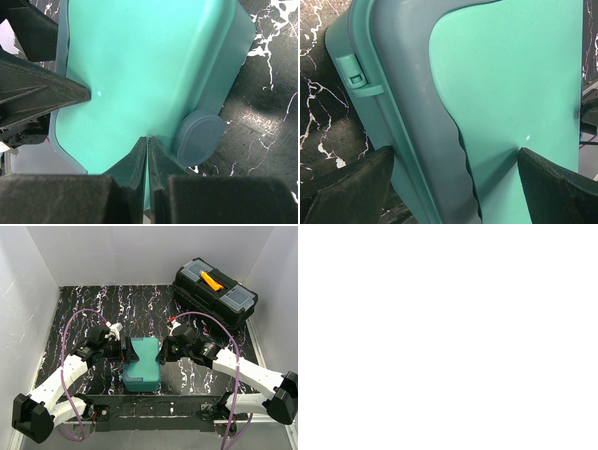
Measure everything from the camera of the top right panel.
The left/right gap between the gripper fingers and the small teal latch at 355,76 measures 0.045m to the left.
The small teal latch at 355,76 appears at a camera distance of 0.101m.
